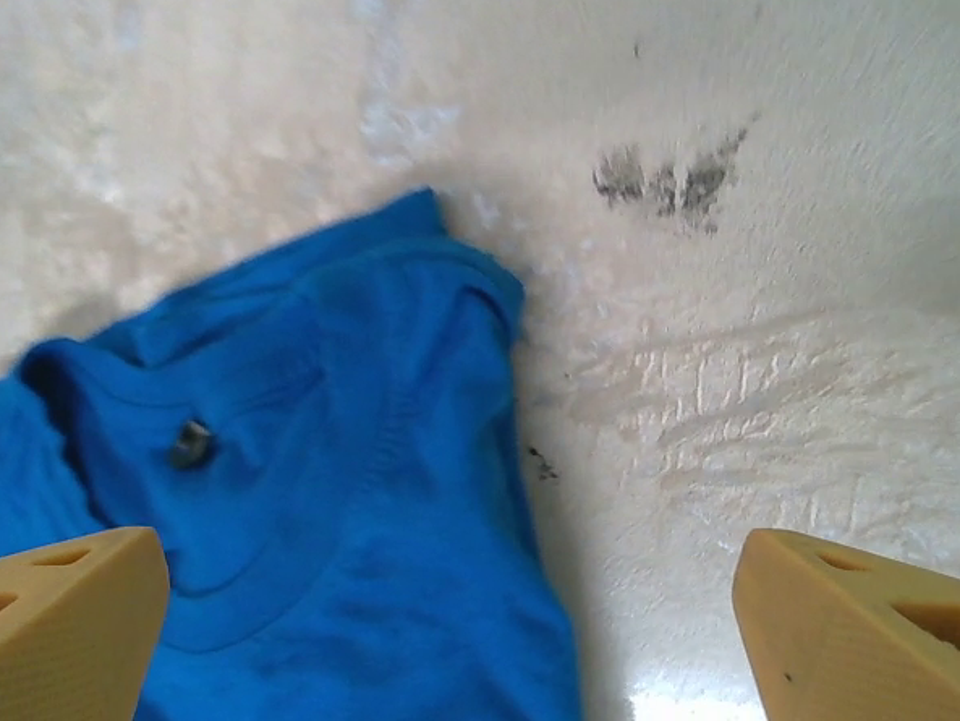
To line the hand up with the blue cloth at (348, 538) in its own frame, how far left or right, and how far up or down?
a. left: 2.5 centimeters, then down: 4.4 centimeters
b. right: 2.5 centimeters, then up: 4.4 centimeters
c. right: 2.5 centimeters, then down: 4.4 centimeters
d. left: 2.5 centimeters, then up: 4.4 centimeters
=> a.
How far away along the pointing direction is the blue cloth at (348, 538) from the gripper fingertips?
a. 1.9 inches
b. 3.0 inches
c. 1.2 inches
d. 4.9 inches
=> a.
